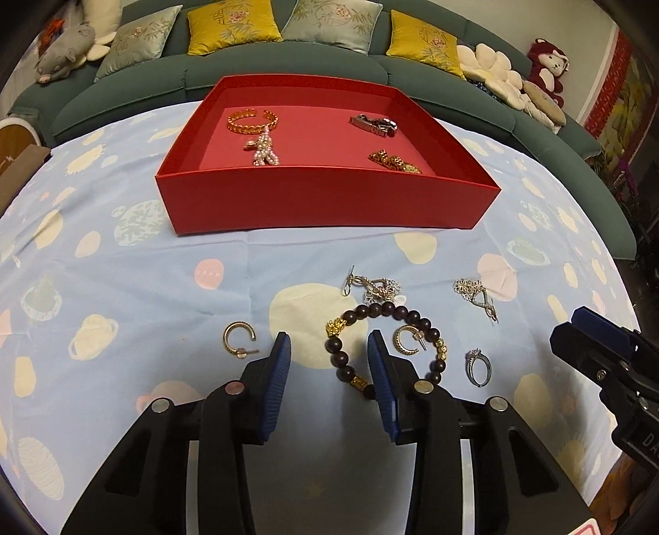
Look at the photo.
depth offset point (520, 318) relative to point (441, 412): 9.3 cm.
depth to point (412, 464): 9.8 cm.
direct distance point (491, 385)–point (520, 318): 6.7 cm.
camera depth of point (434, 261): 17.0 cm.
camera-to-point (227, 294) distance: 13.3 cm.
point (382, 443) z-depth: 10.3 cm.
camera-to-point (491, 385) distance: 12.5 cm.
